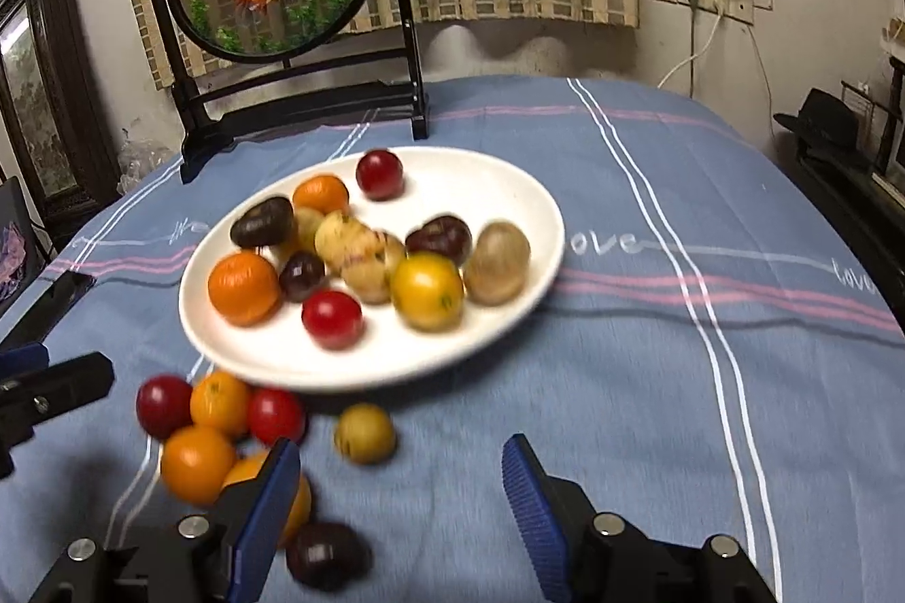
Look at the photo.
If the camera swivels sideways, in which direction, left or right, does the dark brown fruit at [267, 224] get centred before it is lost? left
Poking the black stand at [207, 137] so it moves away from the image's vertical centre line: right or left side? right
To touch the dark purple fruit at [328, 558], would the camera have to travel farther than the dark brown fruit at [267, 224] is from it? no
